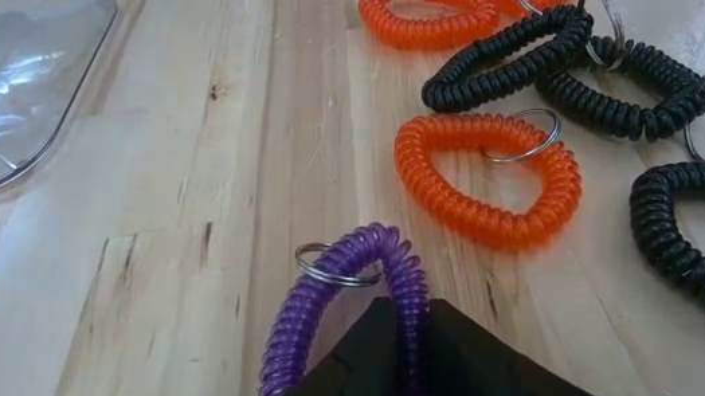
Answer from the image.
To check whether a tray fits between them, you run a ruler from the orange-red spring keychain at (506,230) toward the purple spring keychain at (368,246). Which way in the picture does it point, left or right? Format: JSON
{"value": "left"}
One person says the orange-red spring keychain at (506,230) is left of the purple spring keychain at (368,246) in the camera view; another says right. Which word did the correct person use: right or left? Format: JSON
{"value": "right"}
